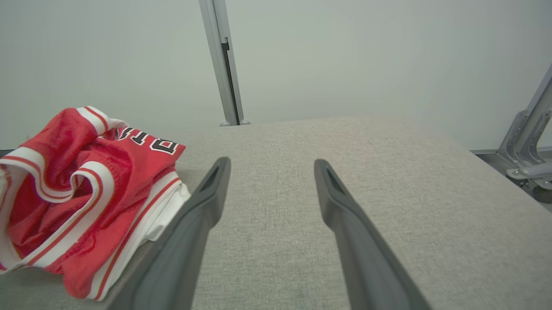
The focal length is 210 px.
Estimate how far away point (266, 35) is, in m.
0.588
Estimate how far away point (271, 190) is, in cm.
25.2
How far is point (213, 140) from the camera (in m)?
0.374
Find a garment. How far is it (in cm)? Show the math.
Pixel: (86, 185)
Edges: (63, 274), (113, 119)
Apparent size = √((113 - 63)² + (274 - 119)²) = 163 px
True size ≈ 14.6 cm
Distance = focal length × true size / apparent size = 210 × 14.6 / 163 = 18.8 cm
